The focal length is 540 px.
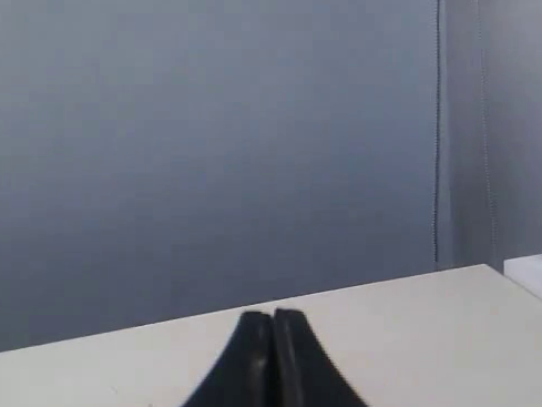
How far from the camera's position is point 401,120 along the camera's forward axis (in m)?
0.898

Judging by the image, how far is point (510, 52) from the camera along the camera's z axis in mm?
863

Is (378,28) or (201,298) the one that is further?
(201,298)

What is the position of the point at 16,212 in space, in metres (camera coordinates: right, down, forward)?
(-0.382, 0.013, 0.828)

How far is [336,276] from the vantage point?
0.965 meters

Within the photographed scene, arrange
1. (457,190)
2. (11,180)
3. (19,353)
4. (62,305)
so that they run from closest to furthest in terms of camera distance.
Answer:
(19,353) → (11,180) → (62,305) → (457,190)

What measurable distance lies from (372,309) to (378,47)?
1.398 feet

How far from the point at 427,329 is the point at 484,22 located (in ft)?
1.732

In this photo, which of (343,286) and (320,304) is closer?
(320,304)

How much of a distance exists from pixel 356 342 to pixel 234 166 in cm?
38.2

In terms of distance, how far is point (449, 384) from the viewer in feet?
1.637

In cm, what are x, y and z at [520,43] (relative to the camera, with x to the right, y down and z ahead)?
(38.8, -24.8, 85.4)

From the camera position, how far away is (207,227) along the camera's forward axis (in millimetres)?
894

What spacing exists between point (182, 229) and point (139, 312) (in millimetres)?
160

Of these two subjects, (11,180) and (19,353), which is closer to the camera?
(19,353)

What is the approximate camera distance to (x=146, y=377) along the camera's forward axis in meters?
0.569

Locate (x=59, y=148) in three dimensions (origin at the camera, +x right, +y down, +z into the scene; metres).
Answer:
(-0.311, -0.082, 0.811)

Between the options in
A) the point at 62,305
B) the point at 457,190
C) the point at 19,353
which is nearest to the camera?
the point at 19,353

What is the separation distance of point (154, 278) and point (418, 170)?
18.90 inches

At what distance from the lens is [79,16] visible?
76.0cm

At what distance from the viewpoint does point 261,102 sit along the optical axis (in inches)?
33.23

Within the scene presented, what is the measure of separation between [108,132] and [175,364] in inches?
15.19

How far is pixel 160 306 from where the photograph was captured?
91.7 cm
